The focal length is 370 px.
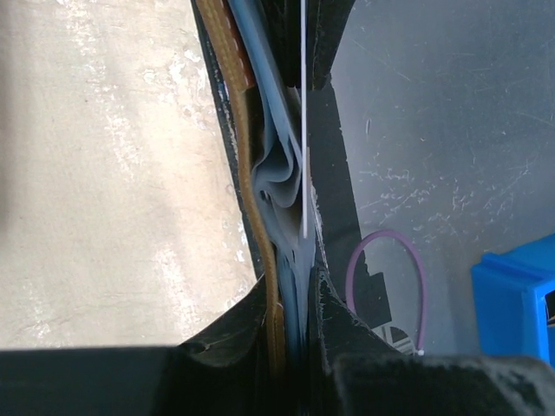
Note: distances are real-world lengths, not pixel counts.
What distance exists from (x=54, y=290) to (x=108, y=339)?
6.7cm

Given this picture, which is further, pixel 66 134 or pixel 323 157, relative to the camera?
pixel 323 157

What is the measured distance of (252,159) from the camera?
0.083 m

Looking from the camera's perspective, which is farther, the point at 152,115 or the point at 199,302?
the point at 199,302

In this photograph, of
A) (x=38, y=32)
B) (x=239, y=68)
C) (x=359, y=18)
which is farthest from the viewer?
(x=359, y=18)

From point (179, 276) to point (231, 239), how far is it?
0.204 ft

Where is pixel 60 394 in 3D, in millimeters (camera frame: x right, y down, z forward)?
(-18, 15, 32)

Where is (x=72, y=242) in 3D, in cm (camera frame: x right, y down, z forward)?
(-18.5, 3.1, 36.0)

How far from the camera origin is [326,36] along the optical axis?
96 millimetres

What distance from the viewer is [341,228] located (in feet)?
1.354

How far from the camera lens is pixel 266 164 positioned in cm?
8.5

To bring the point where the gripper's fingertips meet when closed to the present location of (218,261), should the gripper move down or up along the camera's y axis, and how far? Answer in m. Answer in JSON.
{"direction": "down", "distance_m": 0.030}

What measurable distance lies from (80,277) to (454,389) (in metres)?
0.391

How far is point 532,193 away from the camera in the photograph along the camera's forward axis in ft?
1.557

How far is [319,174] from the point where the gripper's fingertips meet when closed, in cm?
26.1

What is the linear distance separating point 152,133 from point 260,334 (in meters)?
0.318

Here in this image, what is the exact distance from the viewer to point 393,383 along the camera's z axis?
0.030 meters

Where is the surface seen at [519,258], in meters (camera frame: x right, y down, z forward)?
(0.308, 0.065, 0.441)

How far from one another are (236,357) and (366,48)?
0.398 meters

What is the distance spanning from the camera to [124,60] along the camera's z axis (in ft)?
1.151

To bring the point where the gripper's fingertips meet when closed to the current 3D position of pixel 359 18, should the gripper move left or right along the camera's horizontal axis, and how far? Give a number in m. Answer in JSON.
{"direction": "right", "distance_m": 0.079}

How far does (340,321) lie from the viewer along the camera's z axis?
0.282ft

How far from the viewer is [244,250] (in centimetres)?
39.9

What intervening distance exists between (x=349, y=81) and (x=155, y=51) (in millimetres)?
193

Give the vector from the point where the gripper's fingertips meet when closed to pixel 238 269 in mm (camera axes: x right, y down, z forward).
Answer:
(-49, 40, 251)

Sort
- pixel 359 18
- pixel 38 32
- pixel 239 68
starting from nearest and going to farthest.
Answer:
pixel 239 68 → pixel 38 32 → pixel 359 18

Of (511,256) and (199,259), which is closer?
(199,259)
